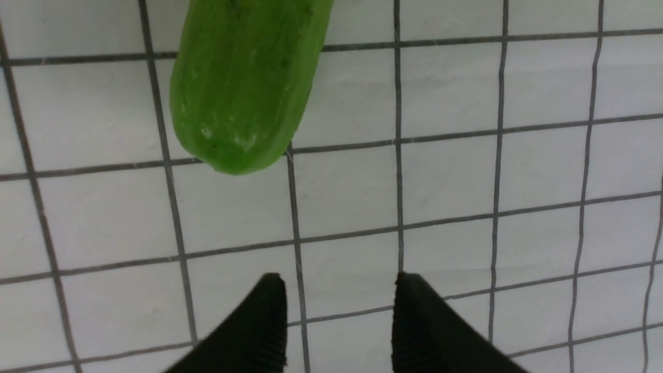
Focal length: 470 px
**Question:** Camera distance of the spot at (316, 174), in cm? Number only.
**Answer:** 19.8

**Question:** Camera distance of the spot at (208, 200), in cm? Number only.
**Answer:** 19.0

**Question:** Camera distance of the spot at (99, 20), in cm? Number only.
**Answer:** 16.5

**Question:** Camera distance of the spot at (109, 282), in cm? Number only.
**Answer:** 18.9

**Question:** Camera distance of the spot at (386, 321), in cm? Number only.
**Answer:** 22.5

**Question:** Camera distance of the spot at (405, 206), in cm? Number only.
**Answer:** 21.1

